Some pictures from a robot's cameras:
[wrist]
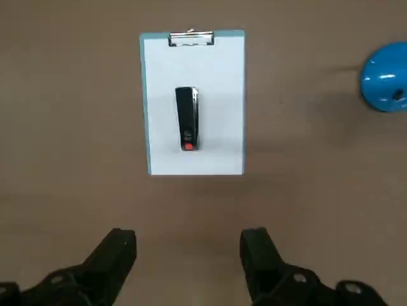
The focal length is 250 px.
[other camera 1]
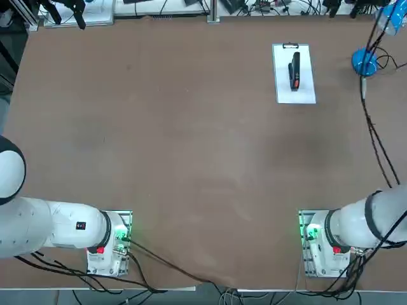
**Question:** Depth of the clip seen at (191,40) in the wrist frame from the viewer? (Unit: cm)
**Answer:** The estimated depth of the clip seen at (191,40) in the wrist frame from the camera is 50.9 cm.

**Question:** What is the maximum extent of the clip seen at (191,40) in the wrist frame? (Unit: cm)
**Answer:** A ruler laid along the clip seen at (191,40) in the wrist frame would read about 9.5 cm.

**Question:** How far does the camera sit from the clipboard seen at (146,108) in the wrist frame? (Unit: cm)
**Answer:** The distance between the camera and the clipboard seen at (146,108) in the wrist frame comes out to 54.4 cm.

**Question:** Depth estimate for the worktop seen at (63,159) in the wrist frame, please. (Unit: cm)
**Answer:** As far as I can tell, the worktop seen at (63,159) in the wrist frame is 57.7 cm from the camera.

